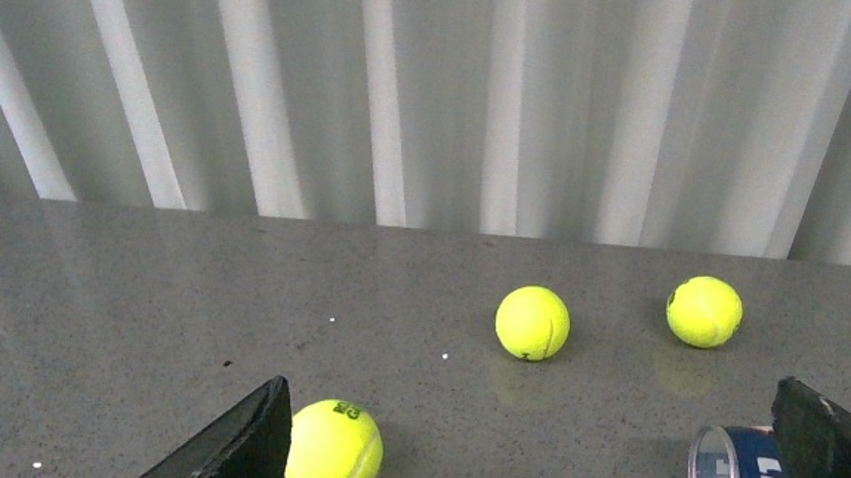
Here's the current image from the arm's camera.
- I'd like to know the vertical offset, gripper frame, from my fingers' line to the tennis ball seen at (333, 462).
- down: 22.1 cm
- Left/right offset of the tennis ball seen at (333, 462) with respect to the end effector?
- left: 9.8 cm
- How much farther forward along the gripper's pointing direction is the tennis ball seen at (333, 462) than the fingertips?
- 19.1 cm
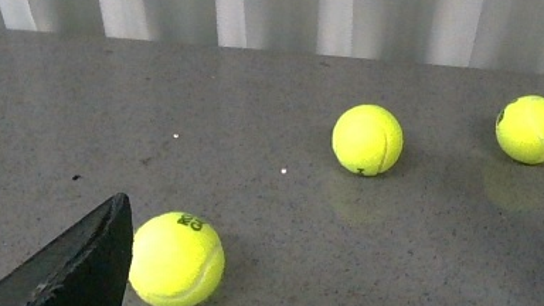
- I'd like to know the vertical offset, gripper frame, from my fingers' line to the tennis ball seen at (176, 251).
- down: 20.8 cm
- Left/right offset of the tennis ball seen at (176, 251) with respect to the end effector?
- left: 9.6 cm
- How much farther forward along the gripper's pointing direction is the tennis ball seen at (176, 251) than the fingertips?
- 20.0 cm
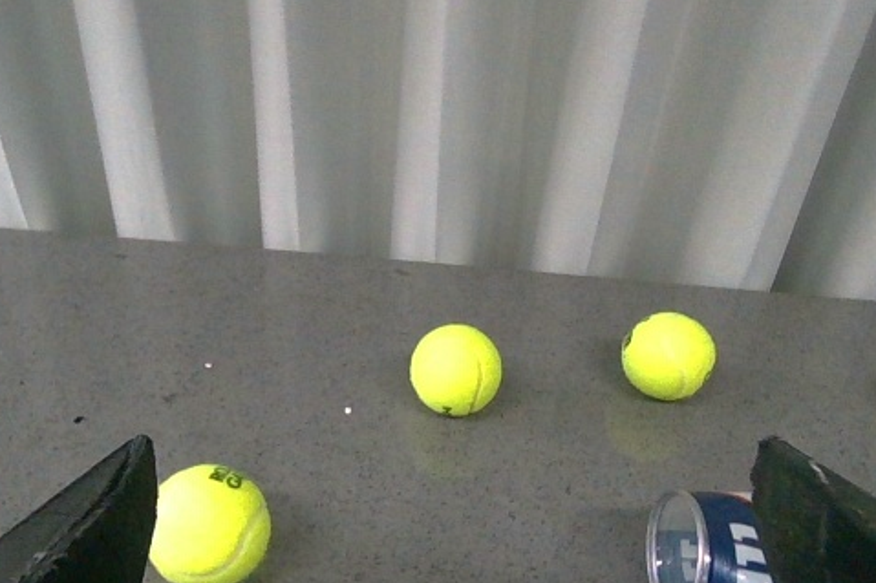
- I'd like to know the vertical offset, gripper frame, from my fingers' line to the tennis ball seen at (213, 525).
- down: 21.5 cm
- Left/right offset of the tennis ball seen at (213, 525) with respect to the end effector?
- left: 9.6 cm
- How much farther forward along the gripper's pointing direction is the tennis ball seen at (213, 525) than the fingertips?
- 19.7 cm
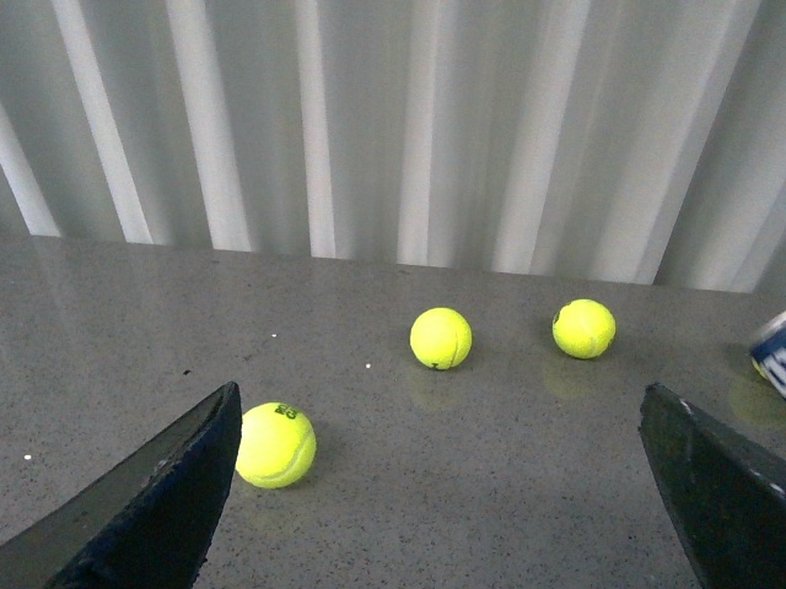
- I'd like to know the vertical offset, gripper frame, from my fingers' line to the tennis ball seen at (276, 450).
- down: 21.8 cm
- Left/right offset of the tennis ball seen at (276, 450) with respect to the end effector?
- left: 9.7 cm
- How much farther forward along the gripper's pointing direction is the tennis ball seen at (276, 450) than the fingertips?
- 19.1 cm
